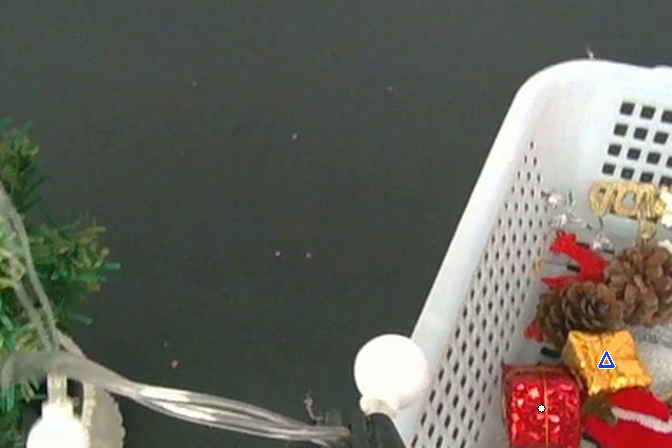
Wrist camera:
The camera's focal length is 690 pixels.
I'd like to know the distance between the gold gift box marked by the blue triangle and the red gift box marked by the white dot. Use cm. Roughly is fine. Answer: distance from the gold gift box marked by the blue triangle to the red gift box marked by the white dot is roughly 4 centimeters
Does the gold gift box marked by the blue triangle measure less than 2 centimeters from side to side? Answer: no
